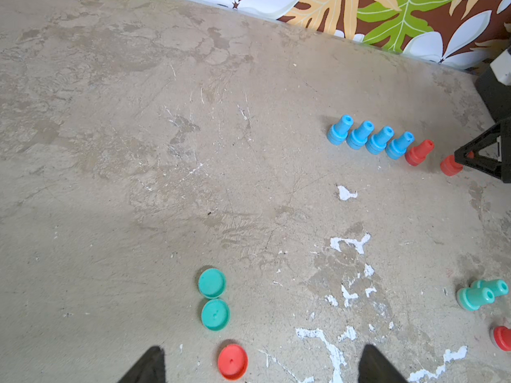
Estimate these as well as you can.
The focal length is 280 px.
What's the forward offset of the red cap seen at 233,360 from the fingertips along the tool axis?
About 9.9 cm
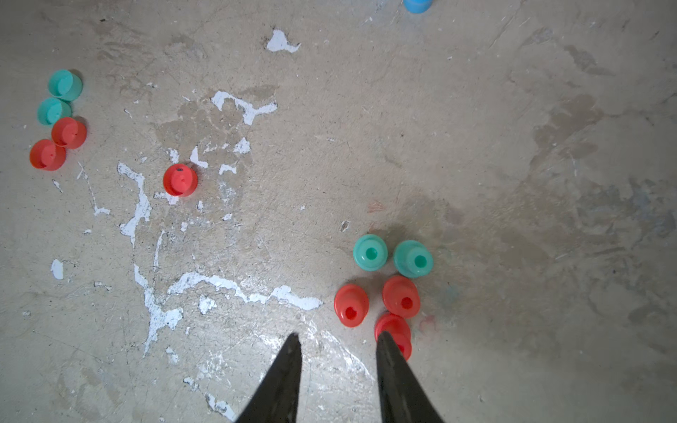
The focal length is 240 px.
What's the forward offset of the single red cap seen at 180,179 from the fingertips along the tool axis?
About 13.5 cm
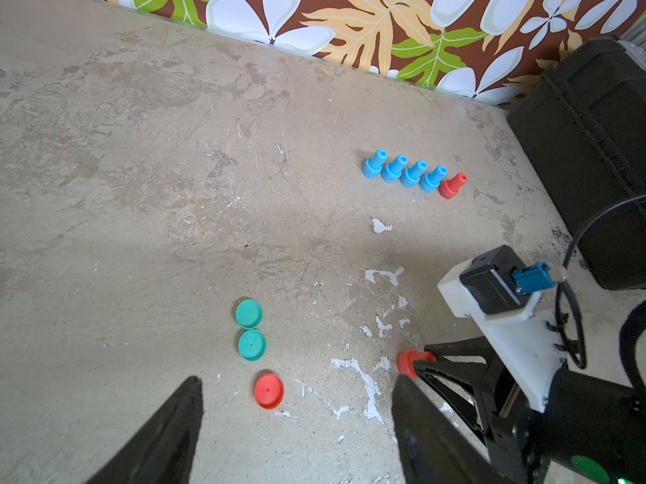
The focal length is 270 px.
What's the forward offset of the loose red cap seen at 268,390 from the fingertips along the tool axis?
About 9.8 cm
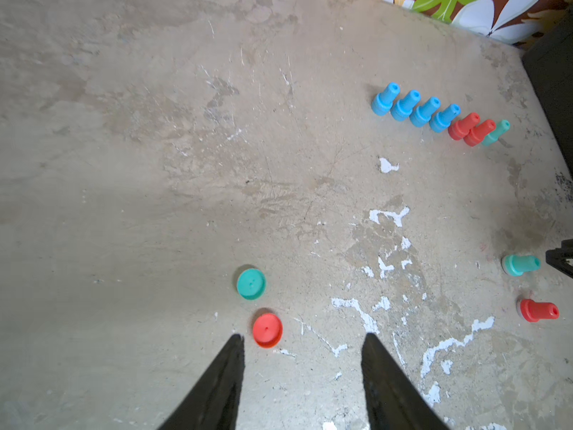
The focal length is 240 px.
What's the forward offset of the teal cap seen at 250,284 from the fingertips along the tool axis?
About 10.8 cm
